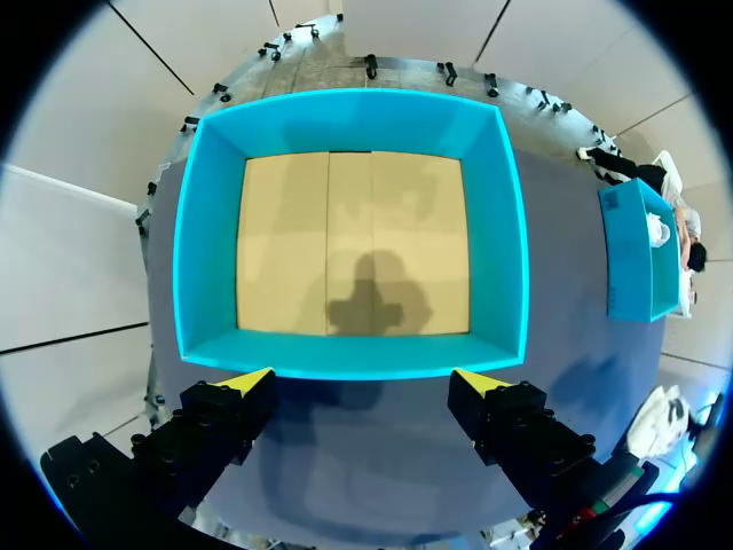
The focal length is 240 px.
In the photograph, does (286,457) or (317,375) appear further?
(286,457)

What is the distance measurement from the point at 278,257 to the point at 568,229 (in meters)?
0.54

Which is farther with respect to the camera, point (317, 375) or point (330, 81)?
point (330, 81)

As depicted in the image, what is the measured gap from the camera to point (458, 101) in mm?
204

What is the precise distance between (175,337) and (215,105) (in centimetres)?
161.0

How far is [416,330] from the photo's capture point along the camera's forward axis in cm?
34.1

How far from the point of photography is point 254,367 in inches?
8.07

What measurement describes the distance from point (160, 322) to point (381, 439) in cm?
46.4

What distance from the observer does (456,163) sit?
34.1 centimetres

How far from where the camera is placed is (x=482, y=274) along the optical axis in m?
0.30

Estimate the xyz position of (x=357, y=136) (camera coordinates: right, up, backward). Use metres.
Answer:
(-0.009, 0.203, -0.300)

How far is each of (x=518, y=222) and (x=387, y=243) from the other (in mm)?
183

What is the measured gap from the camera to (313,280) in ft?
1.12

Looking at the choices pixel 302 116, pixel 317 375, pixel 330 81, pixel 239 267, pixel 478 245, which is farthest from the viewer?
pixel 330 81

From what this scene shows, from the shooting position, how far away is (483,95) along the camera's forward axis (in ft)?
3.57

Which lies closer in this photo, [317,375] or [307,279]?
[317,375]

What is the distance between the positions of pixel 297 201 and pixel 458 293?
0.913ft

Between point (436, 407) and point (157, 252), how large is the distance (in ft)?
1.92

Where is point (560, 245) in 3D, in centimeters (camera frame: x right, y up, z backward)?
(37.3, 6.7, -34.7)

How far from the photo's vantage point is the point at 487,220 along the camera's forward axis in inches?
11.03

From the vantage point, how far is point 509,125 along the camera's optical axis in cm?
96.4

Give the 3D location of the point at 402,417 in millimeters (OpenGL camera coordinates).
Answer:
(61, -221, -345)

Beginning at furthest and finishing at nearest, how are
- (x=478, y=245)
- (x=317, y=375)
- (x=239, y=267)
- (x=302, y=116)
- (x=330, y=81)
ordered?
(x=330, y=81), (x=239, y=267), (x=478, y=245), (x=302, y=116), (x=317, y=375)
